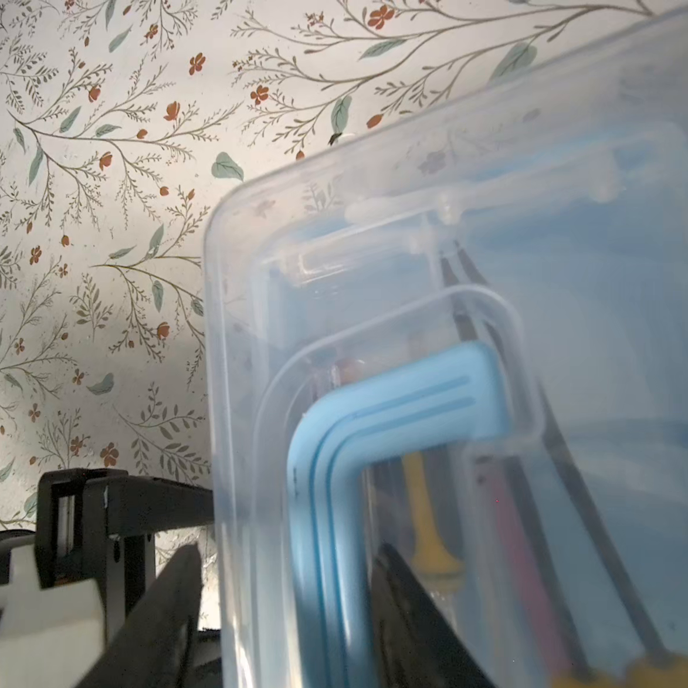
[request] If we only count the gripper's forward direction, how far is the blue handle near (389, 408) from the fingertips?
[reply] 1.4 centimetres in the pointing direction.
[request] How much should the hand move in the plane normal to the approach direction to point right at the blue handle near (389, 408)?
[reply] It's 2.5 centimetres to the right and 3.3 centimetres up.
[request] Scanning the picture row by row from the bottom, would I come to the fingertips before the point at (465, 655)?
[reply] No.
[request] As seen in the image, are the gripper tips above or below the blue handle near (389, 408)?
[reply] The gripper tips appear below the blue handle near (389, 408) in the image.
